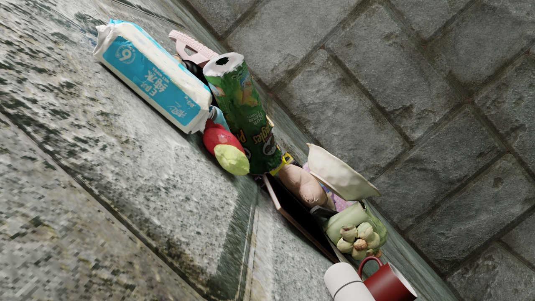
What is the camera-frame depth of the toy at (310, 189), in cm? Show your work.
Edges: (285, 164), (333, 209)
Real size parallel to the image plane ≈ 16.5 cm
Size in the image = √((333 - 285)² + (209 - 164)²) = 66 px
Focal length ≈ 380 px
Distance = focal length × real size / size in the image = 380 × 16.5 / 66 = 95.0 cm
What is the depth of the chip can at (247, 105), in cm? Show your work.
Edges: (218, 55), (268, 172)
Real size parallel to the image plane ≈ 22.0 cm
Size in the image = √((268 - 218)² + (172 - 55)²) = 127 px
Distance = focal length × real size / size in the image = 380 × 22.0 / 127 = 65.8 cm
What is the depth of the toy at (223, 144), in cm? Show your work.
Edges: (205, 122), (248, 173)
Real size parallel to the image plane ≈ 11.0 cm
Size in the image = √((248 - 205)² + (173 - 122)²) = 67 px
Distance = focal length × real size / size in the image = 380 × 11.0 / 67 = 62.4 cm
